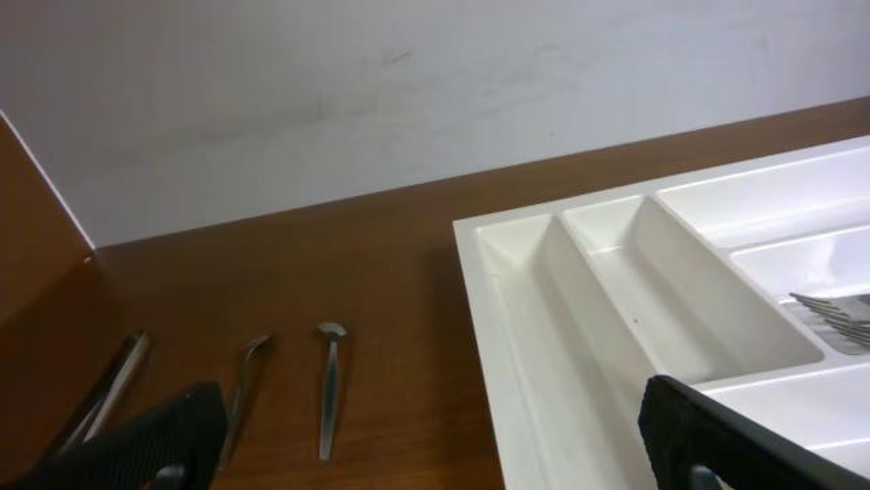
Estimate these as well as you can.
**If the fork at [847, 308] were pushed a little toward the left edge of the frame, would it get farther from the centre?
A: yes
B: no**
B

**Sweeping your eyes left to right across the picture, which one do you see second, the fork at [847, 308] or the slim metal utensil at [333, 331]?
A: the slim metal utensil
B: the fork**
B

